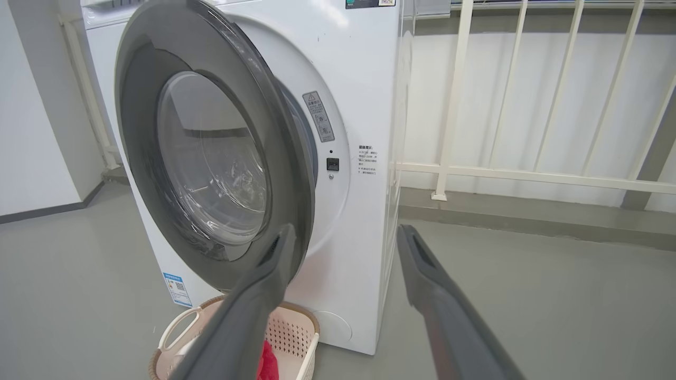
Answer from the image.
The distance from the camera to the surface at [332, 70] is 37.2 cm.
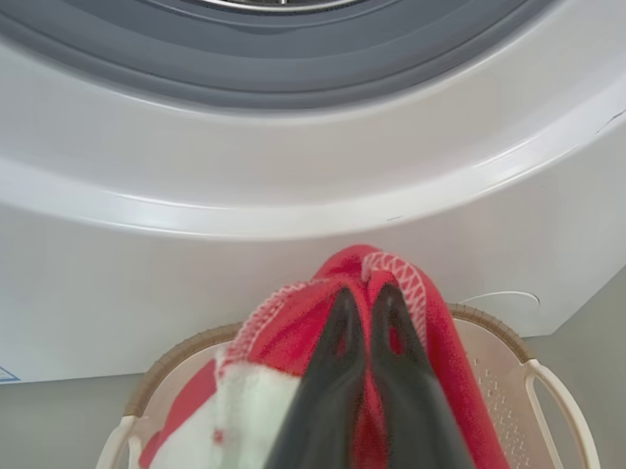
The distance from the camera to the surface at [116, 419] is 42.0 cm.
